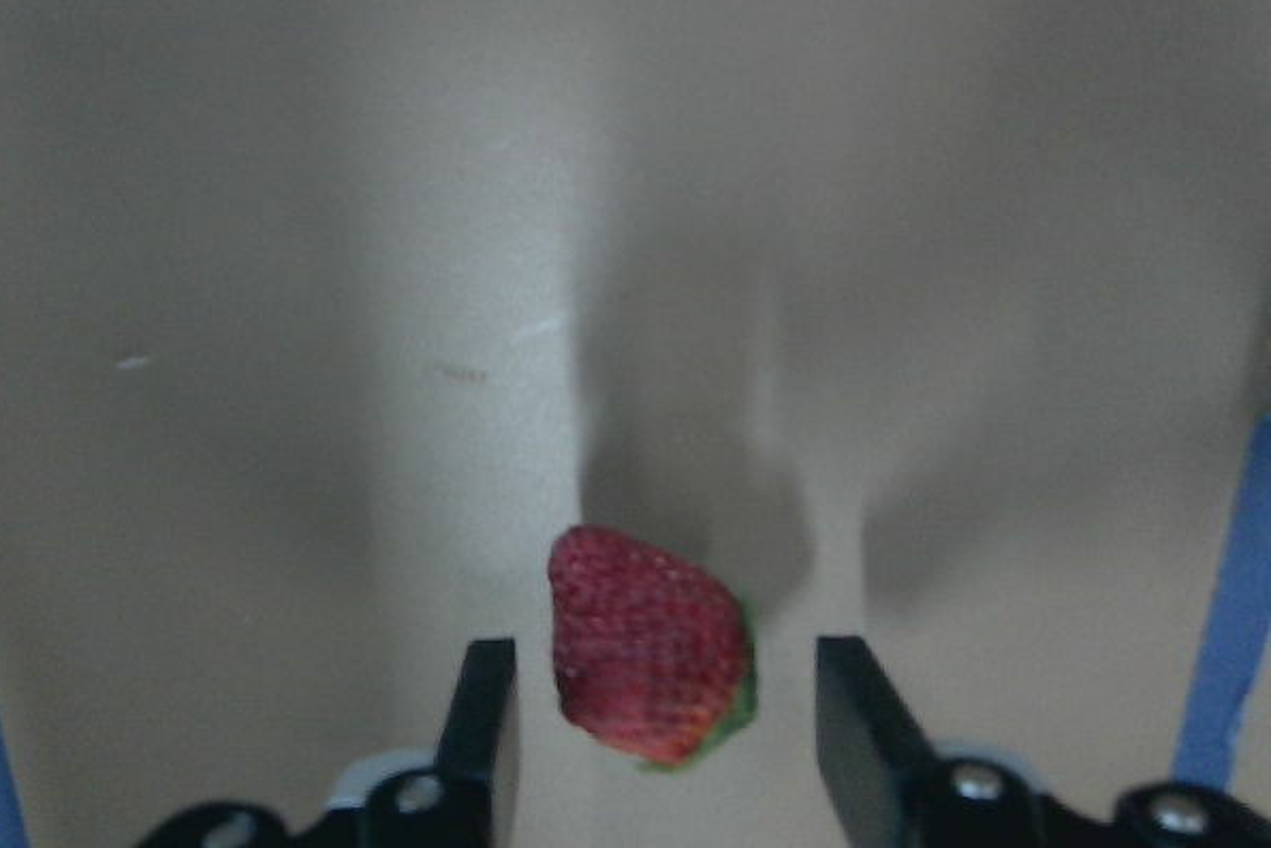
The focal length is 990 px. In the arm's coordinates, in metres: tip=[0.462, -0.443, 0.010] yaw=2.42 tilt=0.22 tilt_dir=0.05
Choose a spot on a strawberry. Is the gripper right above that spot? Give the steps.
Strawberry: pixel (652, 633)
Spot straight below the gripper: (666, 695)
Offset right in the picture ≈ -0.001 m
Offset up in the picture ≈ 0.016 m
Picture right, in the arm's axes = (cos(yaw), sin(yaw)) = (cos(2.42), sin(2.42)) = (-0.751, 0.661)
Picture up, in the arm's axes = (-sin(yaw), cos(yaw)) = (-0.661, -0.751)
Move = offset right · picture right + offset up · picture up = -0.001 · (-0.751, 0.661) + 0.016 · (-0.661, -0.751) = (-0.010, -0.013) m
Target = tip + move = (0.462, -0.443) + (-0.010, -0.013) = (0.452, -0.456) m
Distance to move = √((-0.010)² + (-0.013)²) = 0.016 m
Lined up (within 0.02 m)? 0.016 < 0.02, so yes
